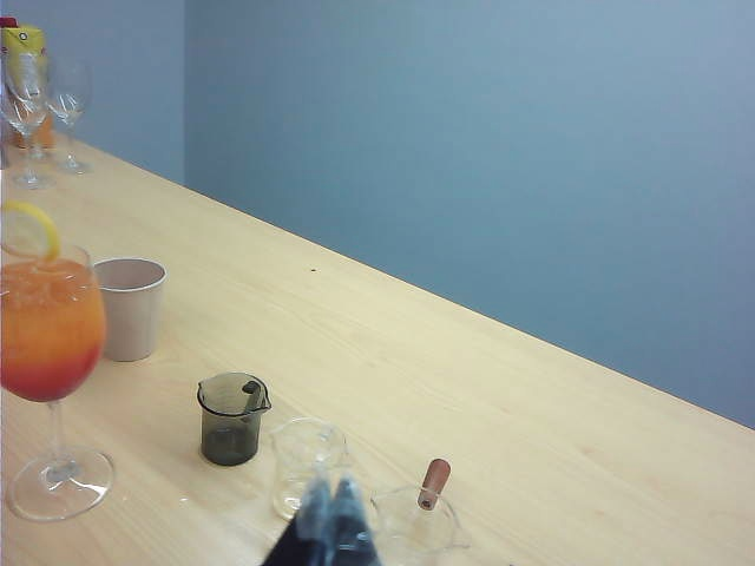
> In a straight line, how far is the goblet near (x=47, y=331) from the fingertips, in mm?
315 millimetres
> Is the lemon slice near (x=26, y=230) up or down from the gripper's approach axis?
down
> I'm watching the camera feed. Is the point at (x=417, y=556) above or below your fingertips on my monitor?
below
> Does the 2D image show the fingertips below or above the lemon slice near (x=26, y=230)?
below
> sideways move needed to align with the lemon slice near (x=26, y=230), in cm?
23.3 centimetres to the left
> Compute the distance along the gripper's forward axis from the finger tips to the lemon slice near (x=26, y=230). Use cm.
25.4 centimetres
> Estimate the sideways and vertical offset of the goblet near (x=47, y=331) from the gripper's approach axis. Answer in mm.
206 millimetres to the left, 122 millimetres down
